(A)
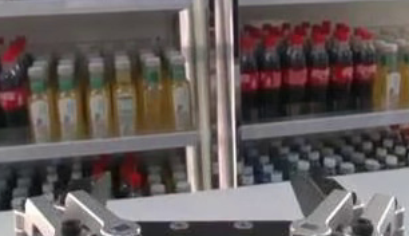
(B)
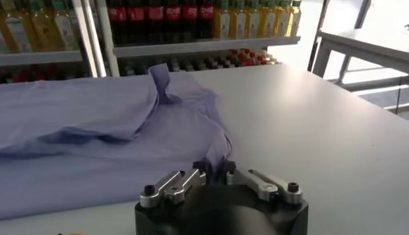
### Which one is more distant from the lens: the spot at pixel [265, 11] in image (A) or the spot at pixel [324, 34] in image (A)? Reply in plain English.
The more distant is the spot at pixel [265, 11] in image (A).

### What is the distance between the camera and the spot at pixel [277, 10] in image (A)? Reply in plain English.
Roughly 1.51 m from the viewpoint.

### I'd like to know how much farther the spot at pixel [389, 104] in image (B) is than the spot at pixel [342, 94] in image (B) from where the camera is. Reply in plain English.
It's 1.54 m farther away.

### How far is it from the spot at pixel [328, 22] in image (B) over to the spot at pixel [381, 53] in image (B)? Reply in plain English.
About 1.34 m, straight-line.

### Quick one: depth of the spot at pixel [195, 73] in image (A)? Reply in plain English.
The camera is 1.17 m from the spot at pixel [195, 73] in image (A).

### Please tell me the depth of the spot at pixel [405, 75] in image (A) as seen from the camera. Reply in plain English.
Maybe 1.30 m.

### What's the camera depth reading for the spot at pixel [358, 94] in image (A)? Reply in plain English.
The depth is 1.30 m.

